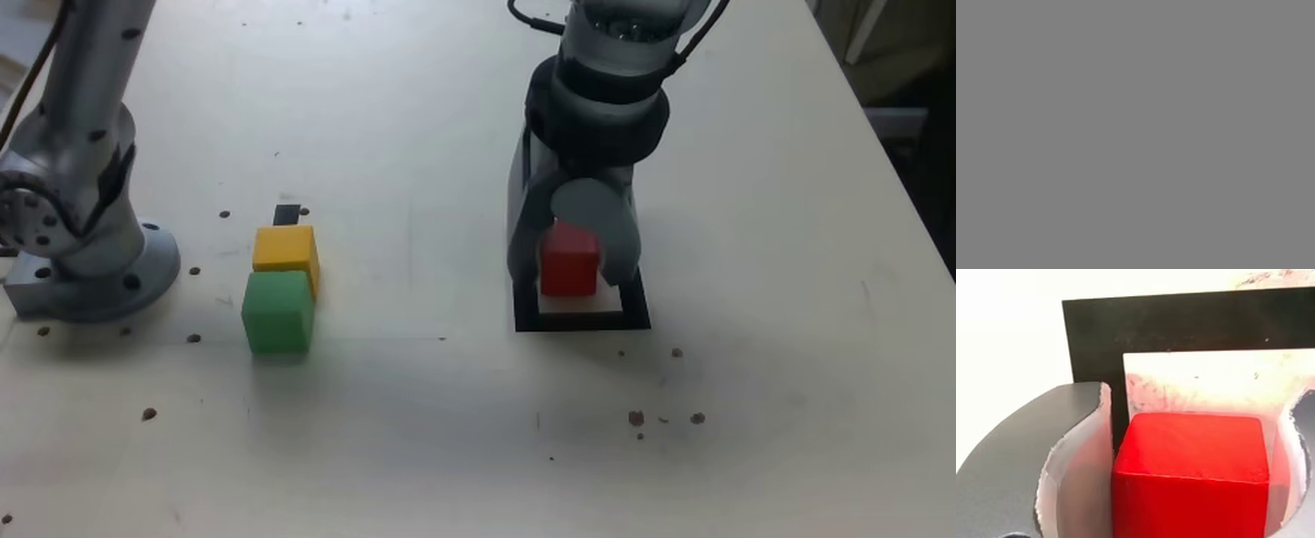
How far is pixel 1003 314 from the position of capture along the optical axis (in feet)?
0.50

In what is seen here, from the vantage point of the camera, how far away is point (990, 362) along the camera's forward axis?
0.525 feet

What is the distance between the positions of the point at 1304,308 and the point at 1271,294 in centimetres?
1.0

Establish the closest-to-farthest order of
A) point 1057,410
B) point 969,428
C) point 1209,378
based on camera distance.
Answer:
1. point 1057,410
2. point 1209,378
3. point 969,428

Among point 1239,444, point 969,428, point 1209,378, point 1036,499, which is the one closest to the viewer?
point 1036,499

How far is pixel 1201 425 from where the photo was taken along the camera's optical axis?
0.14m

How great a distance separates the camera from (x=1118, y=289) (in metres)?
0.14

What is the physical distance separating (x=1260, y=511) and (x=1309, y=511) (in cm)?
4.7

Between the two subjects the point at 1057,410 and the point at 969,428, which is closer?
the point at 1057,410

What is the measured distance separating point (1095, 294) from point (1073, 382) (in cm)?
3.1

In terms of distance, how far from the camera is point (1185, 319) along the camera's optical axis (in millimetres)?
144

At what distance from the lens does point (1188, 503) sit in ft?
0.39

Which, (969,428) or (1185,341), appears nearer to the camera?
(1185,341)

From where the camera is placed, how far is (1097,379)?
15.7 cm

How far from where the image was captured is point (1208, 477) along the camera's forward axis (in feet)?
0.38

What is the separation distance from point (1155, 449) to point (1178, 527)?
0.02m

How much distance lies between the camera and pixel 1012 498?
80mm

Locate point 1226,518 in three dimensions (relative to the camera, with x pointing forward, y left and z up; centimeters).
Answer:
(11.7, -2.3, -2.9)

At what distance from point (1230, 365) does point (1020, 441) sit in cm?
7.8

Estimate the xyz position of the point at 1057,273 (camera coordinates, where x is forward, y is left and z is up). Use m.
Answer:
(0.143, 0.024, 0.040)

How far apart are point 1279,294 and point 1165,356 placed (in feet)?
0.12

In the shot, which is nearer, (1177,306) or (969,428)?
(1177,306)

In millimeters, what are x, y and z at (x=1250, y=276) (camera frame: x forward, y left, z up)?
(136, -32, 36)
